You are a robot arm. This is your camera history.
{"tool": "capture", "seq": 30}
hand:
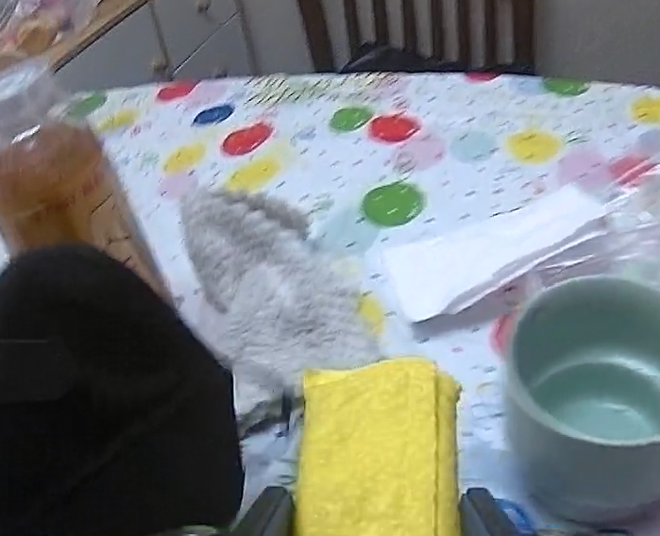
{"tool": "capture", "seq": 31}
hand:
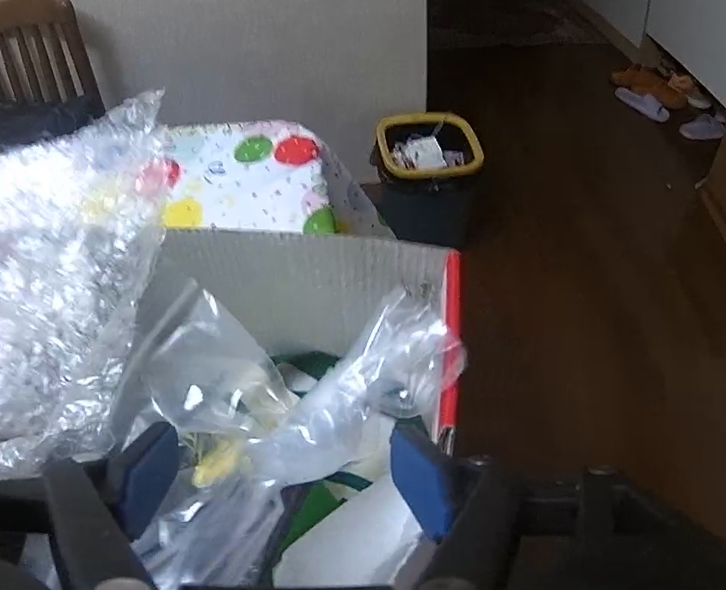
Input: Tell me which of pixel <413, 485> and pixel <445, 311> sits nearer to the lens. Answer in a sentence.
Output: Pixel <413, 485> is nearer the lens.
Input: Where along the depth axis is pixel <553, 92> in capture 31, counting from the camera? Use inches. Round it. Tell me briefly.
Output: About 75 inches.
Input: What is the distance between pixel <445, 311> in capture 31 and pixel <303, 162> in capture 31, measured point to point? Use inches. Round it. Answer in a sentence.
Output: They're about 11 inches apart.
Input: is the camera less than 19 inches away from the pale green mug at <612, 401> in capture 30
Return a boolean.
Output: true
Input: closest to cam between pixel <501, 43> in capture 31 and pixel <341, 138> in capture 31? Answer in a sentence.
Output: Pixel <341, 138> in capture 31 is closer to the camera.
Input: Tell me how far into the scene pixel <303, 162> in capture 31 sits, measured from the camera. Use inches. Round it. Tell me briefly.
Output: About 18 inches.
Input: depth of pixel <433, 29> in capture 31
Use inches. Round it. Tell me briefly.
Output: Estimated at 86 inches.
